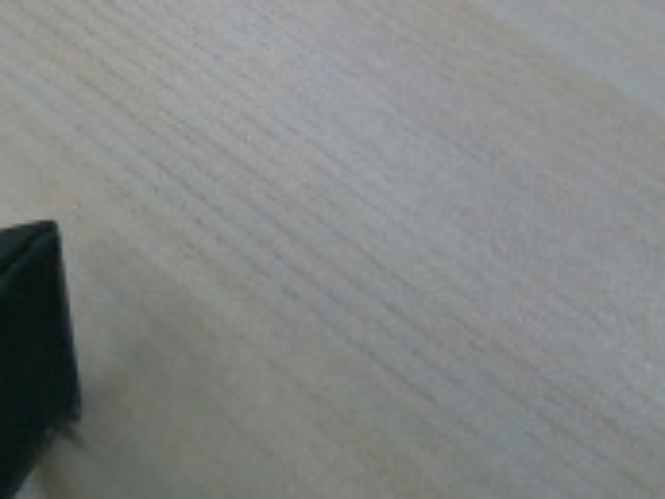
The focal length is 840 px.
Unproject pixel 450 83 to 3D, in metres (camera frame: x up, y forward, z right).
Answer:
(0.028, 0.137, 0.020)

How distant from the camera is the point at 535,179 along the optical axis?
0.129 m

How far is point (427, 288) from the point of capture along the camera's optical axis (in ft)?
0.408

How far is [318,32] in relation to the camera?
0.143m

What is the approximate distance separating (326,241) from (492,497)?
0.044 meters

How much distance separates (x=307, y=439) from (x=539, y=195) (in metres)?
0.050

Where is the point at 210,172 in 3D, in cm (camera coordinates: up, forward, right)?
(1.2, 13.5, -1.9)

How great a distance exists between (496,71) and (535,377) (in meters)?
0.051

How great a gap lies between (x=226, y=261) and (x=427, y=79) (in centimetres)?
4.4

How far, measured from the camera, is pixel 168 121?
0.455 ft

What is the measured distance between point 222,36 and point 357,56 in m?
0.024

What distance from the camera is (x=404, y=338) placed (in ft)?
0.400

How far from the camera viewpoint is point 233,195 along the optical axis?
133mm

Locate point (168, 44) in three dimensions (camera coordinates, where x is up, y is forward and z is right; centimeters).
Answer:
(3.5, 14.4, -2.8)

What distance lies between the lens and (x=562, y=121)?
132 millimetres

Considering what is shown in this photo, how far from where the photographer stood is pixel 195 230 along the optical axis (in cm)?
13.1

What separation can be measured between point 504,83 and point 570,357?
0.047 metres

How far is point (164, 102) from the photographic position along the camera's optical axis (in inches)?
5.52
